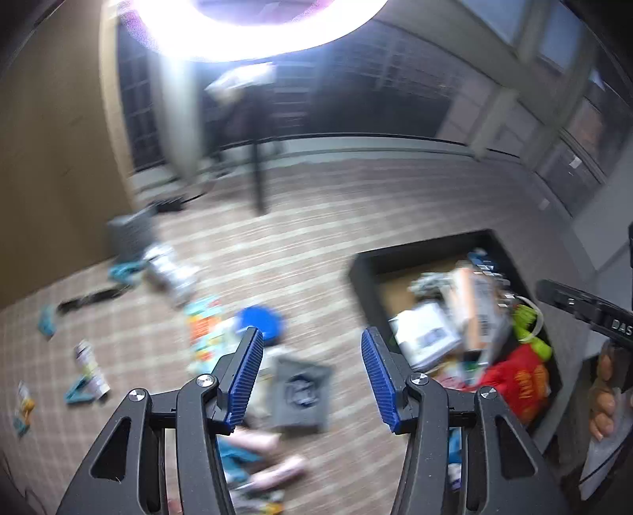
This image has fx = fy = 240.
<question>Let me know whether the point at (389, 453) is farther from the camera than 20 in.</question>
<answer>No</answer>
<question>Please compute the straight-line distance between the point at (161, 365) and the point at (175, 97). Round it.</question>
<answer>13 in</answer>
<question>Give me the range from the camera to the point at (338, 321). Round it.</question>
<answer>11 in</answer>
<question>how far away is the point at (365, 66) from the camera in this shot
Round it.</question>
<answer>14 in</answer>
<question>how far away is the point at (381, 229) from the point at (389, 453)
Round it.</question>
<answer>13 in</answer>
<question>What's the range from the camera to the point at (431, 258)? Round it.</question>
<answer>14 in</answer>
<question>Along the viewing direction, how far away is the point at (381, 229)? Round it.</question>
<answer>15 in</answer>
